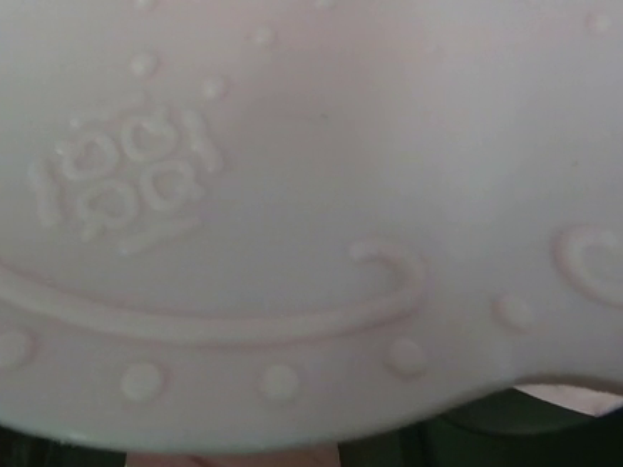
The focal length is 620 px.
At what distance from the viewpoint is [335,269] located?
74 mm

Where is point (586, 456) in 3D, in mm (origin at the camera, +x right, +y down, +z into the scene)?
(19, 16, 46)

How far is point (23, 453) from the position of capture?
6.8 centimetres

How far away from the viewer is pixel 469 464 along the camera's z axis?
6.0 cm

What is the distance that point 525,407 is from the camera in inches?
2.98

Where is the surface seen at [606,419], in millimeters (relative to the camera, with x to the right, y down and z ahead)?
(20, 13, 44)

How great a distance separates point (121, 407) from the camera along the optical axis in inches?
2.40

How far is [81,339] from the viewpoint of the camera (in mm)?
64

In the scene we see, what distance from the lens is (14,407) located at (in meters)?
0.059

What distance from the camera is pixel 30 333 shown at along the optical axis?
63mm

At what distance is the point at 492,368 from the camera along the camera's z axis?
0.071 meters

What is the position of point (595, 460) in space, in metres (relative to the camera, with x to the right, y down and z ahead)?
(0.020, 0.016, 0.046)
